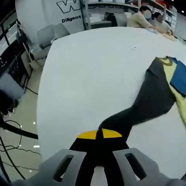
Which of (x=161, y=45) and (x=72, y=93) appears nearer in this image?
(x=72, y=93)

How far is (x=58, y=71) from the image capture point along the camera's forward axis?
30.1 centimetres

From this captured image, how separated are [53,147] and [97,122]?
0.128 metres

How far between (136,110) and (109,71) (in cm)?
15.0

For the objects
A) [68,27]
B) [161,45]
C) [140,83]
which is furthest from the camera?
[68,27]

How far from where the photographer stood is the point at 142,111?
15.7cm

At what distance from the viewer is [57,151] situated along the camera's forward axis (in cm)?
14.3

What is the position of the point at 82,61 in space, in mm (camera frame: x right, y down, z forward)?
(-43, -129, 315)

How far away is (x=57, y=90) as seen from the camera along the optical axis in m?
0.244

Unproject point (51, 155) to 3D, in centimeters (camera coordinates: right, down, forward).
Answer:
(-10.5, 15.1, 13.7)

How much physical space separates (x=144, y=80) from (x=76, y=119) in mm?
219

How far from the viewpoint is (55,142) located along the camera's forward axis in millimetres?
156

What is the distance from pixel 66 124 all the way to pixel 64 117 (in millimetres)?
19

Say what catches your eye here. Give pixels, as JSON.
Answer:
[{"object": "floor", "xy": [19, 116]}]

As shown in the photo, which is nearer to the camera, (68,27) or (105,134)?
(105,134)

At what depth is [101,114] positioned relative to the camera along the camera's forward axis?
0.601 ft

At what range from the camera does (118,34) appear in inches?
19.48

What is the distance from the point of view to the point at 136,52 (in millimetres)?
314
